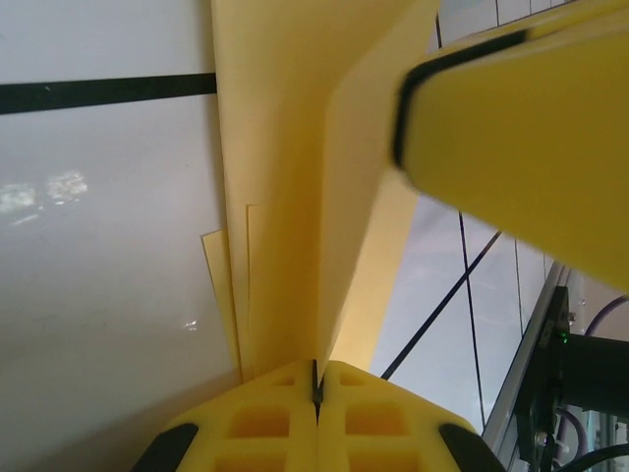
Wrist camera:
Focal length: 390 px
Is it more than 100 mm from the camera to the spot at pixel 96,377? (Y/N)
=> N
how far away is the spot at pixel 261,360 from the camera in this shot
=> 91 mm
Say whether the spot at pixel 83,156 is located less than 27 mm from the camera that shot this. (Y/N)
=> N
I want to know how far the spot at pixel 234,374 is from the spot at pixel 261,360.
=> 8 mm
